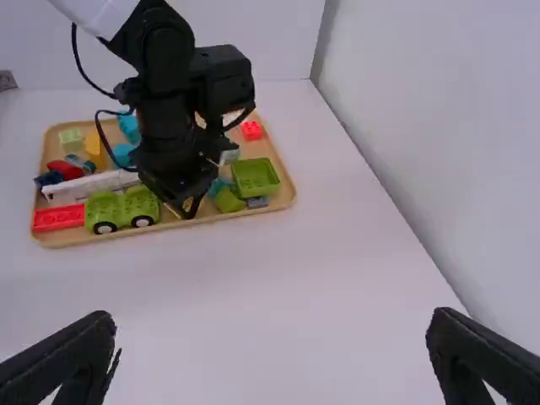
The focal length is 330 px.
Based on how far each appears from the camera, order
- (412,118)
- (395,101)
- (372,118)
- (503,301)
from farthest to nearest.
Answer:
(372,118), (395,101), (412,118), (503,301)

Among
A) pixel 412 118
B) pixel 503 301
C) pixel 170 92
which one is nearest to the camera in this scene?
pixel 170 92

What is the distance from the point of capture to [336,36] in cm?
72.8

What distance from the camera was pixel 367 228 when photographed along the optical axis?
1.716 ft

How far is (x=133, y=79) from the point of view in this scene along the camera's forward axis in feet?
1.077

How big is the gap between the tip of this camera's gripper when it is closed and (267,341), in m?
0.317

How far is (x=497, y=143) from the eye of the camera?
405mm

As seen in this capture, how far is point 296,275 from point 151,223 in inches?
8.42

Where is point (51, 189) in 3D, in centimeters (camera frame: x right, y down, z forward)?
(-29.4, -2.3, 44.0)

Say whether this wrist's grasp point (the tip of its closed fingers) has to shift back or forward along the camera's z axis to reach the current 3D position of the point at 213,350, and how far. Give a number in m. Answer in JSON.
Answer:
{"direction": "forward", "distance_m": 0.277}

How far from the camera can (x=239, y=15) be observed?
663 mm

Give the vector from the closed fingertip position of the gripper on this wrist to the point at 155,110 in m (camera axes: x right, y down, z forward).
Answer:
(-0.115, -0.130, 0.233)

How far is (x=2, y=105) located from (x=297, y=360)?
2.223 ft

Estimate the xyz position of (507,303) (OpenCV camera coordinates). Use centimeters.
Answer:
(30.2, 12.3, 41.8)

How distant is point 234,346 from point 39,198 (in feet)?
1.148

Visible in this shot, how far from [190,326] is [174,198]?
15.2 centimetres

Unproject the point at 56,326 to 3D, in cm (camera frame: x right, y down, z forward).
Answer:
(-24.0, 13.5, 36.7)

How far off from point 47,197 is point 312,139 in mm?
458

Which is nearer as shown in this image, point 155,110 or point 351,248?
point 155,110

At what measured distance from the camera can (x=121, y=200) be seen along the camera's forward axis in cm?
46.5

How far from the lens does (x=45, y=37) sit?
1.946 feet

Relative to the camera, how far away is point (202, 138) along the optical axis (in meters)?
0.422

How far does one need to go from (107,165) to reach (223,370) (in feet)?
1.205

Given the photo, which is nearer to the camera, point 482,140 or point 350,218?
point 482,140

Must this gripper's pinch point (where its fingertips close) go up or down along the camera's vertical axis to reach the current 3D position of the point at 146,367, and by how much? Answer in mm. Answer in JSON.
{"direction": "down", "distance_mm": 138}

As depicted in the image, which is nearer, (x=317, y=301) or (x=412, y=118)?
(x=317, y=301)

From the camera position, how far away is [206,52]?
34.6cm
